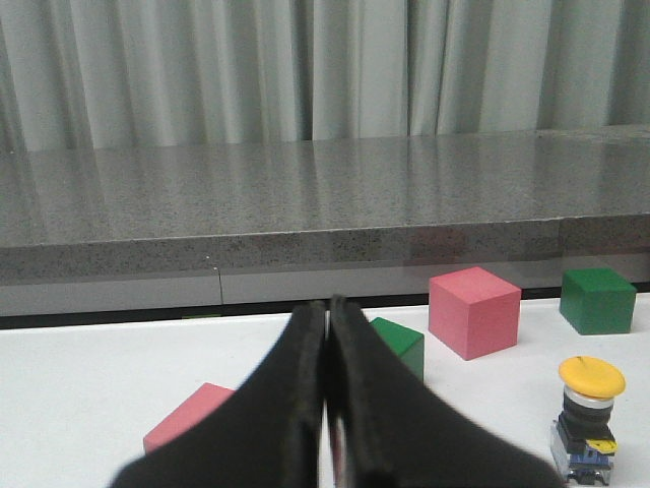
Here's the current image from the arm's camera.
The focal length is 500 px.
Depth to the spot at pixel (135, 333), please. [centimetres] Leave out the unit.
53.8

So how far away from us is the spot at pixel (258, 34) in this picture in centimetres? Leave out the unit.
110.0

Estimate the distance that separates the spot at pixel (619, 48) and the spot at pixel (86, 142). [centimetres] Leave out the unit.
122.3

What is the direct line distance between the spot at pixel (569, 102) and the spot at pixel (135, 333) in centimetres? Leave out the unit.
107.5

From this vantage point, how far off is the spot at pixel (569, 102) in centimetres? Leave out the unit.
117.1

